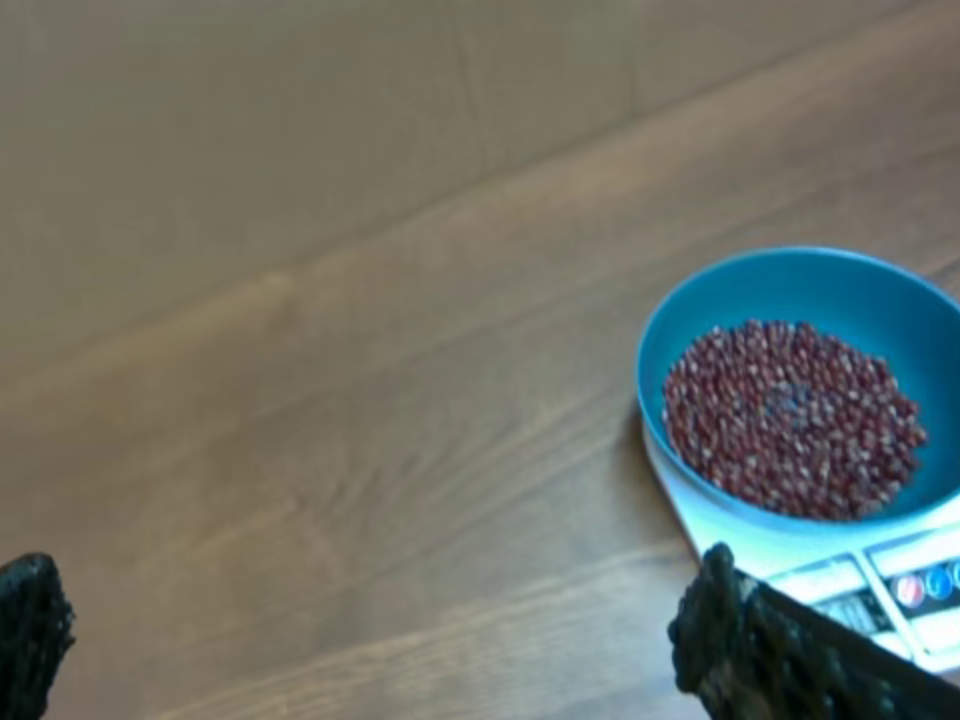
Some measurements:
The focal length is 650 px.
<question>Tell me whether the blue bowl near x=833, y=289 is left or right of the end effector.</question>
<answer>right</answer>
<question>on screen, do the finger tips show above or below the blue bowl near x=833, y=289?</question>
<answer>below</answer>
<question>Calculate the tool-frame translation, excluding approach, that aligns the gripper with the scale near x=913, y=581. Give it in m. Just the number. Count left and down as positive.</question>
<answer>(-0.286, 0.187)</answer>
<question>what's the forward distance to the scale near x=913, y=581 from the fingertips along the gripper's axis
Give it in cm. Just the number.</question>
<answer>19.0</answer>
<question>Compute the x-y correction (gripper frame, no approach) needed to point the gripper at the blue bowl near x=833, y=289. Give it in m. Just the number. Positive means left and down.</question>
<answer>(-0.268, 0.058)</answer>
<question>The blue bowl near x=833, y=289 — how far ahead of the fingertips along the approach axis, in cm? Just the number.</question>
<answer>29.5</answer>
